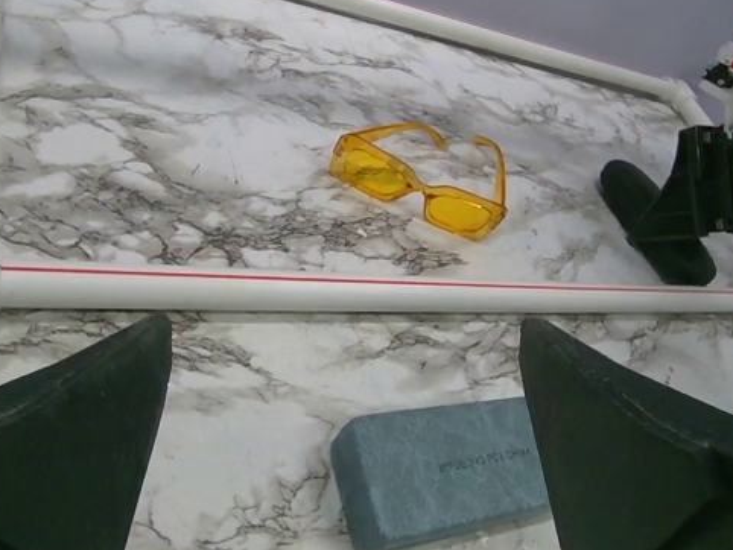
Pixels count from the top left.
1. Identify the one closer to the camera: the grey-blue case near <450, 467> or the black oval case near <627, 190>.
the grey-blue case
2. What distance separates the yellow-orange sunglasses near <415, 184> from the camera? No need to be exact.
around 18 inches
3. What distance separates the surface at <143, 246> from the camera? No need to be exact.
around 14 inches
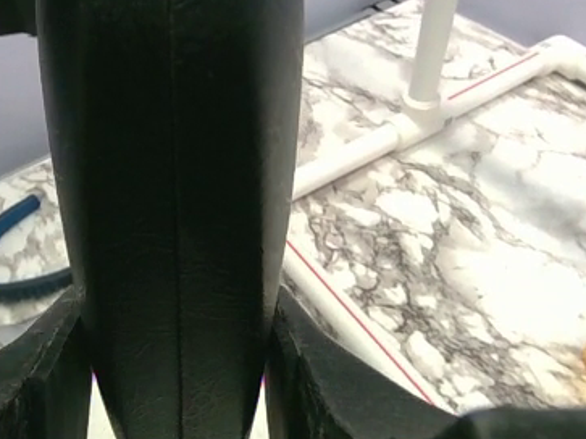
4. Identify the one closer to the camera: the black oval hard case near <171, 150> or the marble table near <467, 215>.
the black oval hard case
5. What distance separates the surface at <543, 100> from the camera? No need to be exact.
around 26 inches
6. What distance separates the surface at <352, 92> from the camera? No need to be exact.
around 27 inches
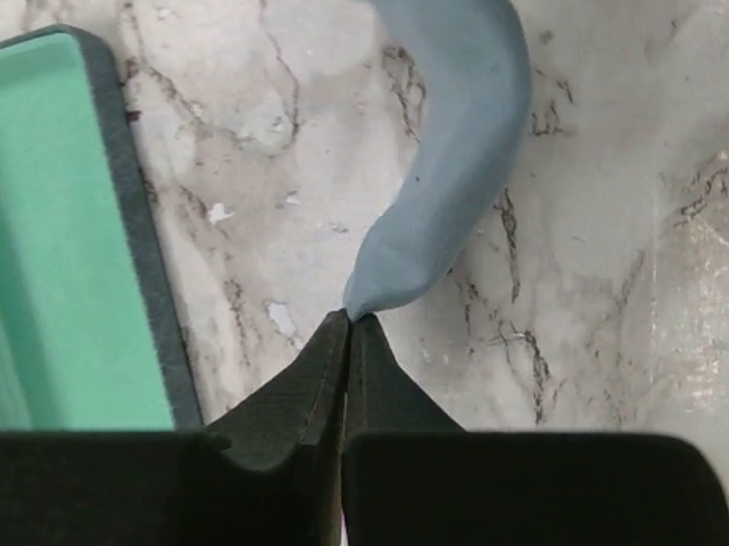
7. Identify the one closer to the camera: the surface at <675, 392> or the surface at <710, 502>.
the surface at <710, 502>
8. What distance separates the surface at <345, 230> from the camera? No need to be exact.
around 8 inches
9. What distance separates the surface at <613, 270> from the camera? No need to be exact.
around 7 inches
